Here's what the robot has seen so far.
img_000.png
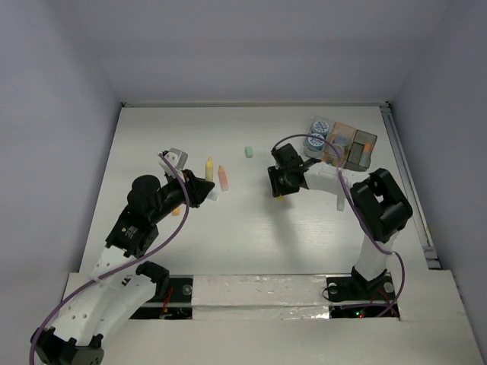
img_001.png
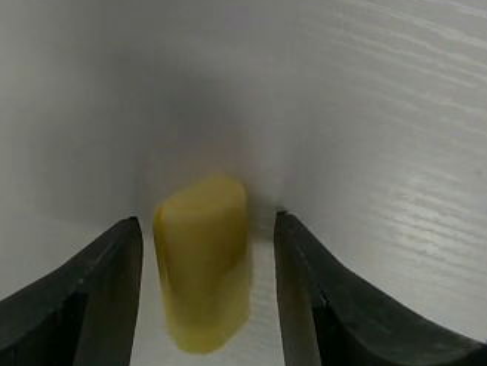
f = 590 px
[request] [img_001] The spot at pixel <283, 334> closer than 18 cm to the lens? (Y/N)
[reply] Y
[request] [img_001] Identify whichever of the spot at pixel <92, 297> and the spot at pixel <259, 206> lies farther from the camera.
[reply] spot at pixel <259, 206>
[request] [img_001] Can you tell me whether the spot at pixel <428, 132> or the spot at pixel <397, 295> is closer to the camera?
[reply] spot at pixel <428, 132>
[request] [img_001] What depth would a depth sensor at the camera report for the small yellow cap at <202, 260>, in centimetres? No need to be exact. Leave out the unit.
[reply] 14
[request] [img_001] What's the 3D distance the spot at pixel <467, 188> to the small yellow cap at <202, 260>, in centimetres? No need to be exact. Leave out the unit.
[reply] 7
